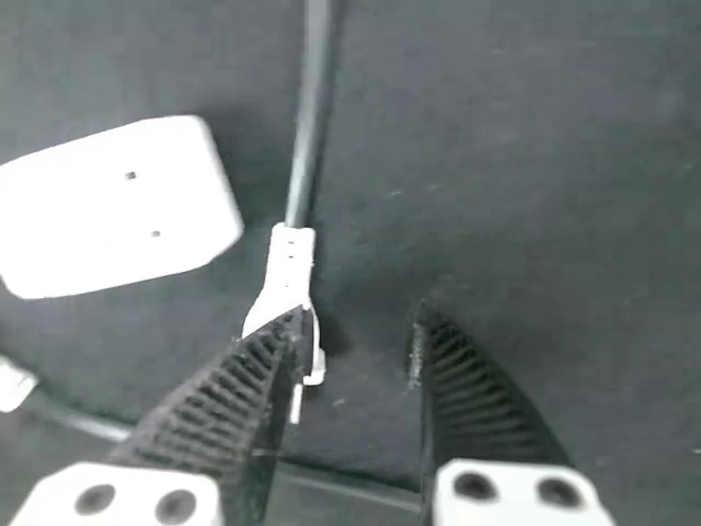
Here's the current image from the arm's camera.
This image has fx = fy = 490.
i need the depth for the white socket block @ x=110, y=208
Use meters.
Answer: Around 0.107 m
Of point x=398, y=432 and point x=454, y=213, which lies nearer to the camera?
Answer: Point x=454, y=213
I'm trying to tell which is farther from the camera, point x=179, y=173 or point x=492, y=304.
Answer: Point x=492, y=304
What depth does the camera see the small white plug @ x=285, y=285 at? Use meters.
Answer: Around 0.130 m
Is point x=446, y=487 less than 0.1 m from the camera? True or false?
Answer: True
